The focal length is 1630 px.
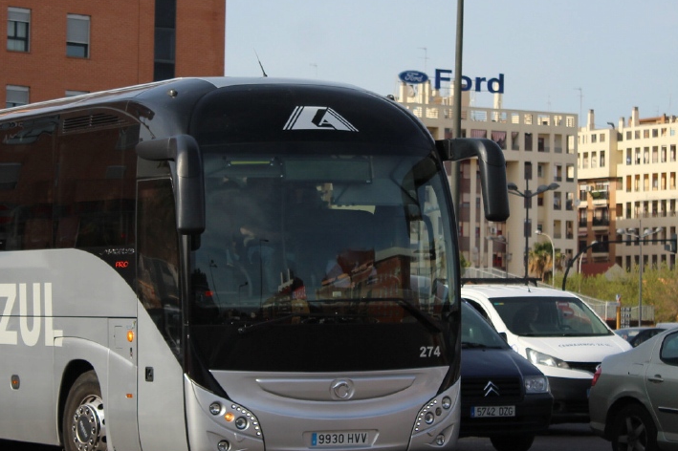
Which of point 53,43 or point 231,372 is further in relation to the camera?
point 53,43

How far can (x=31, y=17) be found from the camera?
2531 inches

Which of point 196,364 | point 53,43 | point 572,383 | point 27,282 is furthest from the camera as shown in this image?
point 53,43

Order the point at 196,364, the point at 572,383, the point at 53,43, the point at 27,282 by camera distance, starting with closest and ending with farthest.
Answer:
the point at 196,364, the point at 27,282, the point at 572,383, the point at 53,43

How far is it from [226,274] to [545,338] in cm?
982

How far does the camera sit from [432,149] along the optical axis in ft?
46.1

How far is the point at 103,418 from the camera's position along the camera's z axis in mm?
14037

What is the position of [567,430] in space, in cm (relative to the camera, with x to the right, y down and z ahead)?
(333, 299, 2390)

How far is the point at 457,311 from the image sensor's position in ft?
45.4

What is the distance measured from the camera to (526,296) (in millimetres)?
22536

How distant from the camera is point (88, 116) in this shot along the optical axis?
14.6 metres

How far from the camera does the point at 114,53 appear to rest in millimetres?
66397

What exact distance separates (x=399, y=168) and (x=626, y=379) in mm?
4085

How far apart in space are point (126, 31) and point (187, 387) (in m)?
55.2

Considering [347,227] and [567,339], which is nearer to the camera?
[347,227]

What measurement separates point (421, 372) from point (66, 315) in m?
3.32

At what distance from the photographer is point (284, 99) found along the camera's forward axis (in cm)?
1363

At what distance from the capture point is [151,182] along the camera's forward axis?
1339 centimetres

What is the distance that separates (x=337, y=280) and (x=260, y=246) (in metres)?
0.69

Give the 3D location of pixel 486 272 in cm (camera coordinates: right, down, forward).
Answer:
(537, 172, 5955)

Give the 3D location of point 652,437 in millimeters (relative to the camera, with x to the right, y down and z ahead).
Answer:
(3042, 2054, 15928)

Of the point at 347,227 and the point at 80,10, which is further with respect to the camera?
the point at 80,10

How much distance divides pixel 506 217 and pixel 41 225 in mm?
4492
